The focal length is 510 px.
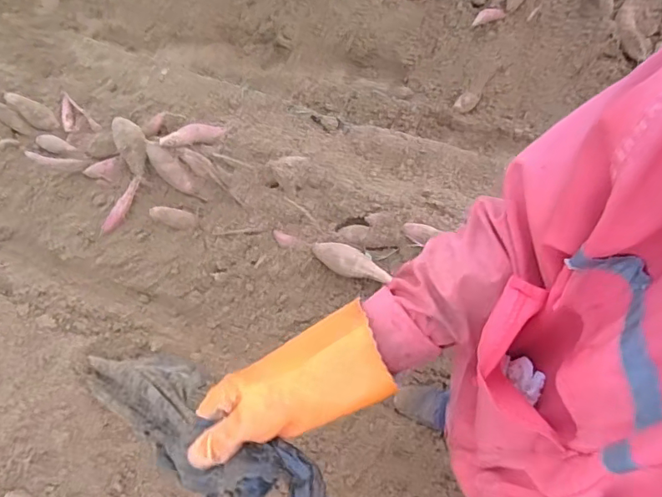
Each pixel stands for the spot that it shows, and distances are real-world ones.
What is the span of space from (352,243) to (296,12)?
34.36 inches

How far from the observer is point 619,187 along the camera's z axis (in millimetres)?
247

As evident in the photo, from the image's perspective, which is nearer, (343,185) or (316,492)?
(316,492)

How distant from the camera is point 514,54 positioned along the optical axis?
5.368ft

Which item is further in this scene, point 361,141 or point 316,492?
point 361,141

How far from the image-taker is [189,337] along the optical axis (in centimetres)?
139.8

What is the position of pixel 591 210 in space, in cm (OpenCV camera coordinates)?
(14.7, -2.2, 29.1)

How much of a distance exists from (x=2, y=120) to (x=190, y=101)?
577 mm

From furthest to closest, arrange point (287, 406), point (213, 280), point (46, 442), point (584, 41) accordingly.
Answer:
point (584, 41) → point (213, 280) → point (46, 442) → point (287, 406)

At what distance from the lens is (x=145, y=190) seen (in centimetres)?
144.9

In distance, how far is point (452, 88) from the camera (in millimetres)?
1666

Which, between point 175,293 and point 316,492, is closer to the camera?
point 316,492

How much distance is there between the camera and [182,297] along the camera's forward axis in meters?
1.436

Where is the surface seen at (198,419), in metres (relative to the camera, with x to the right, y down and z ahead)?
(-0.121, 0.156, 0.469)

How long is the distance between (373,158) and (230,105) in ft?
1.597

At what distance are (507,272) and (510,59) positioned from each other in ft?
4.757

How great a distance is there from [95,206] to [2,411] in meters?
0.582

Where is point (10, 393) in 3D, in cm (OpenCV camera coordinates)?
(-79.3, 35.7, 126.8)

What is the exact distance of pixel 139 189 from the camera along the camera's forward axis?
4.748 ft

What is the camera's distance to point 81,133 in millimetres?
1605

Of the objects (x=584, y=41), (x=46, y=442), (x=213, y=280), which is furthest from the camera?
(x=584, y=41)

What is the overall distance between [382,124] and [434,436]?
0.950 m

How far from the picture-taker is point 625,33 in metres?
1.552
